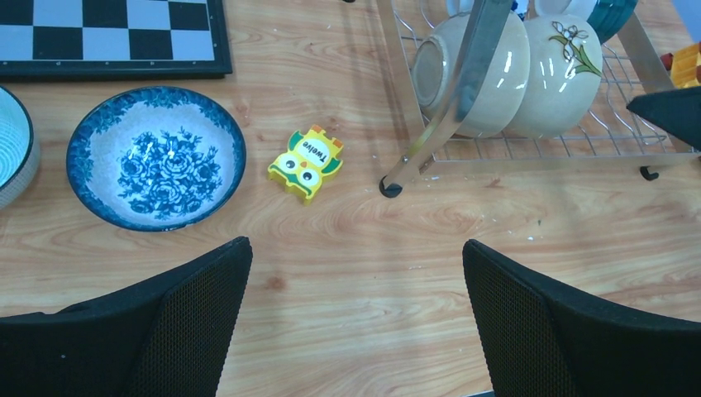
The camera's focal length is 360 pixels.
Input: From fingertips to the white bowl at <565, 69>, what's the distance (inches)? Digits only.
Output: 10.3
